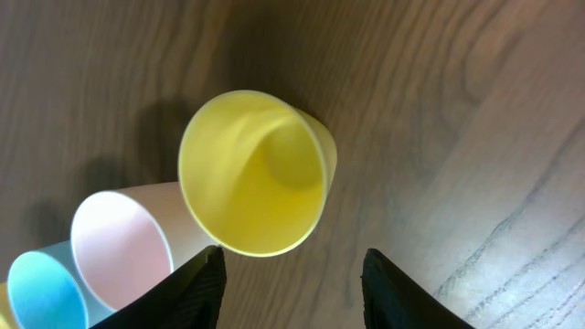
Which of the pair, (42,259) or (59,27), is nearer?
(42,259)

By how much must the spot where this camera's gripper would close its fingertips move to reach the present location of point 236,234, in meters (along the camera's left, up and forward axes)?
(0.028, -0.003, 0.062)

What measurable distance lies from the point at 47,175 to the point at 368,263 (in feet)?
1.10

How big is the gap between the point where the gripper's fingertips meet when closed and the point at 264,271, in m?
0.15

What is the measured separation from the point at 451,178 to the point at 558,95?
6.9 centimetres

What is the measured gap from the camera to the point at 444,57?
17.4 cm

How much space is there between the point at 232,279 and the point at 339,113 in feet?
0.52

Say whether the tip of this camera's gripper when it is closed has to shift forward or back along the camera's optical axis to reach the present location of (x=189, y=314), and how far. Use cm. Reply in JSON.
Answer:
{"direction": "back", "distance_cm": 2.5}

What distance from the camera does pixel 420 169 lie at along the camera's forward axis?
187 mm

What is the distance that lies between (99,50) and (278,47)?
0.16 meters

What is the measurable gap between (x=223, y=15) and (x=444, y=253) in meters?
0.22

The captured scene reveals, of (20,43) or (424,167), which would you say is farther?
(20,43)

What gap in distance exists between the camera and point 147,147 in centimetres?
25.1

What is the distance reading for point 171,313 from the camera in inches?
2.42

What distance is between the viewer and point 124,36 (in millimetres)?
242

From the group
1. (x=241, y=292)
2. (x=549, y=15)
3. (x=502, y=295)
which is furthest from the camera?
(x=241, y=292)

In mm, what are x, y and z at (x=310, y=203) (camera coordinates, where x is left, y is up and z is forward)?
(-14, -27, 197)

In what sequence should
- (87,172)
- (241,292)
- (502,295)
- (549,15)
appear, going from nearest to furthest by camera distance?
(549,15), (502,295), (241,292), (87,172)

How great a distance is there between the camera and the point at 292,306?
0.23 metres

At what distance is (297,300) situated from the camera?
0.749 feet

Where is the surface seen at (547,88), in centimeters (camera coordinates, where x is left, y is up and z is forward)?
(-14.1, 4.1, 16.1)

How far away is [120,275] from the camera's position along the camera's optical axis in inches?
7.49

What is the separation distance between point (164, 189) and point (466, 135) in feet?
0.63

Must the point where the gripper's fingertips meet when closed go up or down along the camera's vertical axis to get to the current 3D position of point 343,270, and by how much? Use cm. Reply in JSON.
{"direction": "down", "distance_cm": 4.3}

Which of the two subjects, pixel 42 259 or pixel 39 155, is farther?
pixel 39 155

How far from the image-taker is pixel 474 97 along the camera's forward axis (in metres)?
0.17

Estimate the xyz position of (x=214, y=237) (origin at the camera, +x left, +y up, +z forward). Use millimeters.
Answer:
(38, -37, 150)
